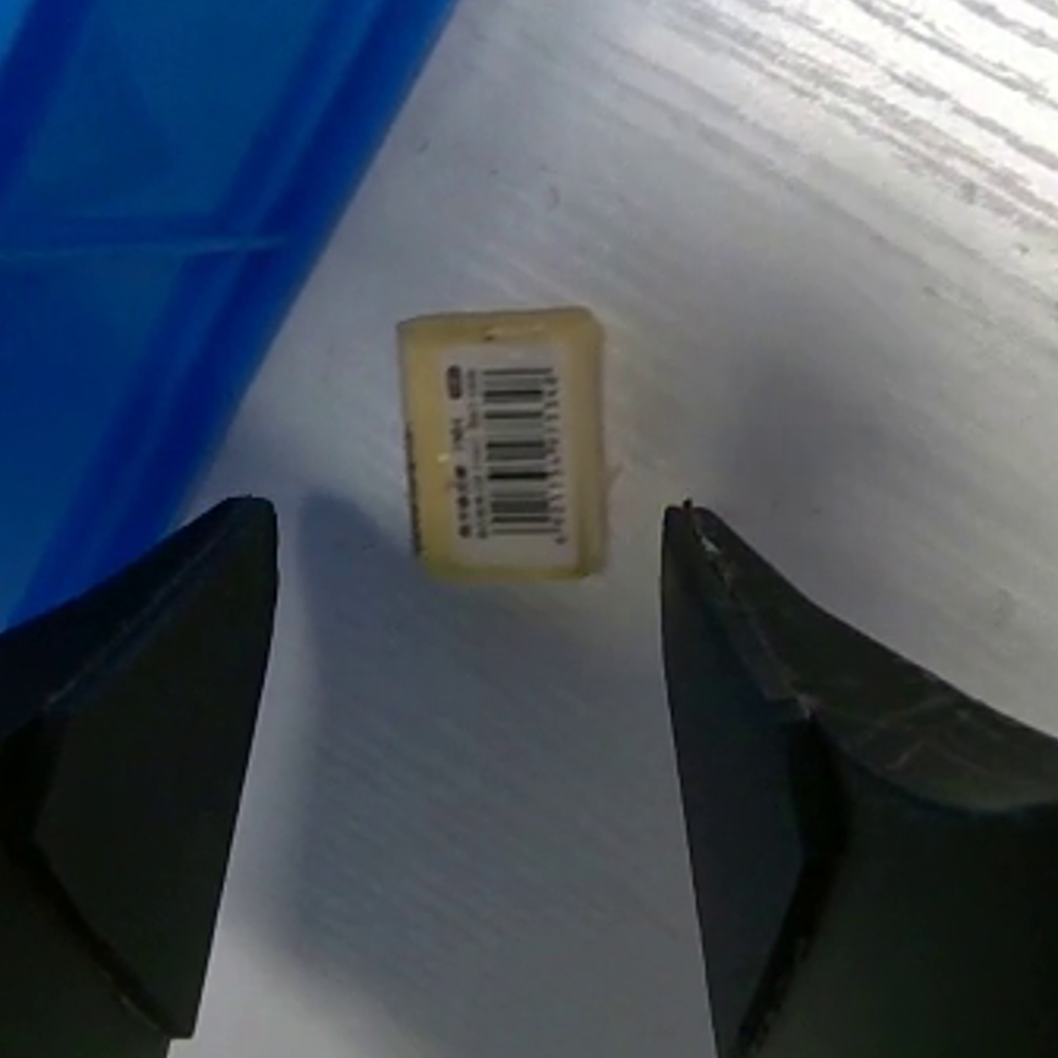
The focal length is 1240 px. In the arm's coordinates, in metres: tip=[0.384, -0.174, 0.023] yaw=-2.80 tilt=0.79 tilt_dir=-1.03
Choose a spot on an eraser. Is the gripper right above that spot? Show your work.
Eraser: pixel (505, 445)
Spot straight below the gripper: (461, 525)
Gap right in the picture ≈ 0.006 m
Gap up in the picture ≈ 0.010 m
Picture right, in the arm's axes = (cos(yaw), sin(yaw)) = (cos(-2.80), sin(-2.80)) = (-0.942, -0.335)
Picture up, in the arm's axes = (-sin(yaw), cos(yaw)) = (0.335, -0.942)
Move = gap right × picture right + gap up × picture up = 0.006 × (-0.942, -0.335) + 0.010 × (0.335, -0.942) = (-0.002, -0.011) m
New position = tip + move = (0.384, -0.174) + (-0.002, -0.011) = (0.382, -0.185) m
Length of the move = √((-0.002)² + (-0.011)²) = 0.011 m
Lined up (within 0.02 m)? 0.011 < 0.02, so yes
